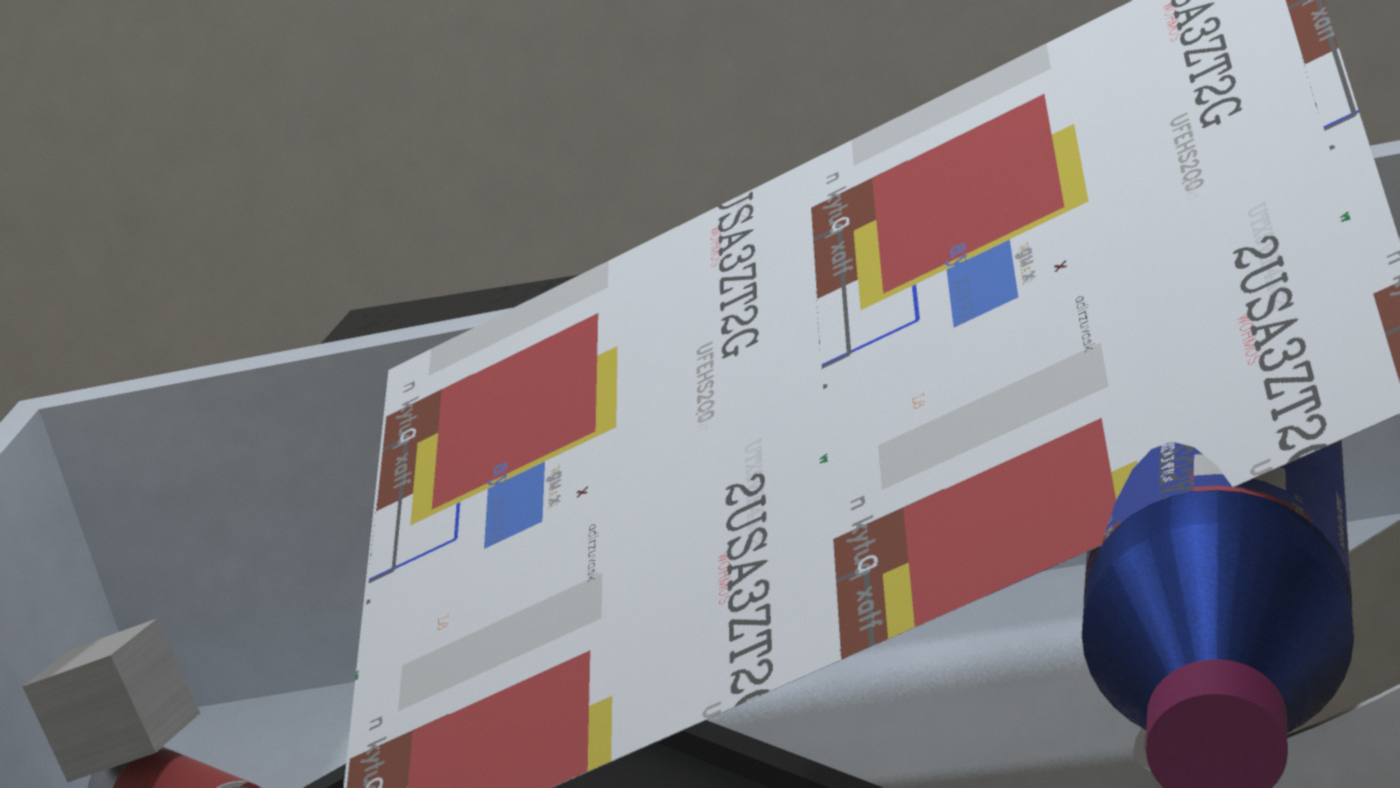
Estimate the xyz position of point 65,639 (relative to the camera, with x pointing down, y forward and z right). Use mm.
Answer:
(81, 1064, -208)

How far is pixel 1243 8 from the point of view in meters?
0.862

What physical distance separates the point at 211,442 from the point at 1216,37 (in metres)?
0.381

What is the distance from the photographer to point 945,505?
77.9 centimetres

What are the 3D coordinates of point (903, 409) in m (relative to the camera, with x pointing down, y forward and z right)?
(0.004, 0.816, 0.051)

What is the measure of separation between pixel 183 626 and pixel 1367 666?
42.7cm

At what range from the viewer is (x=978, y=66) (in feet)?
11.020

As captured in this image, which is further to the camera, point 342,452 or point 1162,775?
point 342,452

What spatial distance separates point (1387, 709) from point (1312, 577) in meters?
0.034

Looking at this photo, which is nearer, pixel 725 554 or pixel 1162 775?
pixel 1162 775

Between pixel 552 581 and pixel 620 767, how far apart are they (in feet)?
0.496

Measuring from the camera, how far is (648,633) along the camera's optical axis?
2.646ft

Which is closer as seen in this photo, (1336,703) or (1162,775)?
(1162,775)

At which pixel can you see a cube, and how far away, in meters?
[111,700], 0.973 meters

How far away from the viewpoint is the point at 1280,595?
2.324ft

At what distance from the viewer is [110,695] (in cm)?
97.3

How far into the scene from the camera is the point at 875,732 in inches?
38.04

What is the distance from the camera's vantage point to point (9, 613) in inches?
40.50
